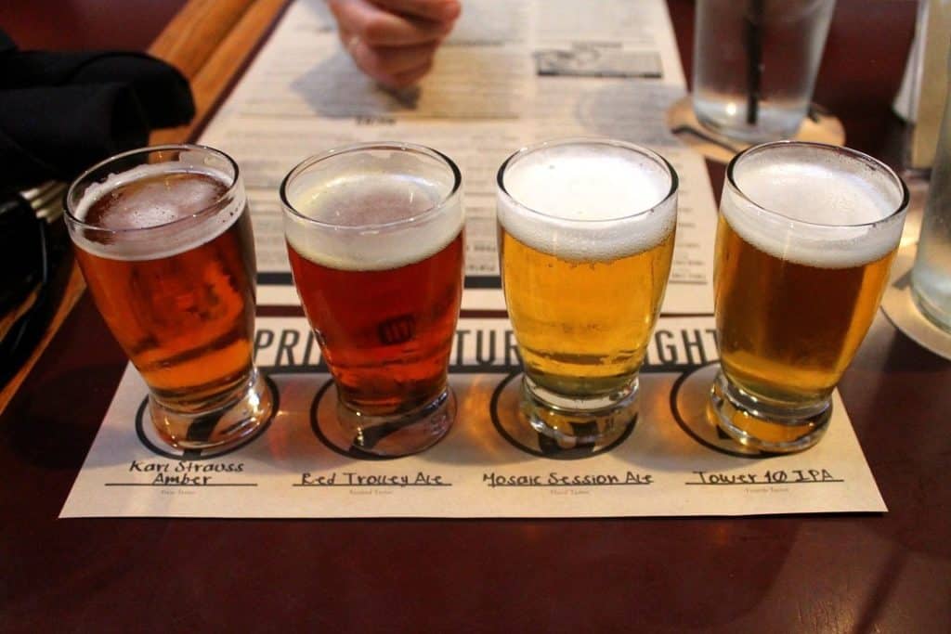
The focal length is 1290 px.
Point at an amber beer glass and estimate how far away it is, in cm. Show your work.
Position in the image: (796, 284)
Edge pixels: (762, 449), (827, 148)
Size in pixels = √((827 - 762)² + (449 - 148)²) = 308 px
True size ≈ 10.5 cm
Depth = focal length · true size / size in pixels = 1290 · 10.5 / 308 = 44.0 cm
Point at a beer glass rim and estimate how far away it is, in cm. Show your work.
Position in the image: (823, 148)
Edge pixels: (727, 169), (910, 196)
Size in pixels = √((910 - 727)² + (196 - 169)²) = 185 px
True size ≈ 6.3 cm
Depth = focal length · true size / size in pixels = 1290 · 6.3 / 185 = 43.9 cm
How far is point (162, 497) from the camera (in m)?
0.445
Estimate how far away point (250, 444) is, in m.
0.467
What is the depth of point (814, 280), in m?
0.421
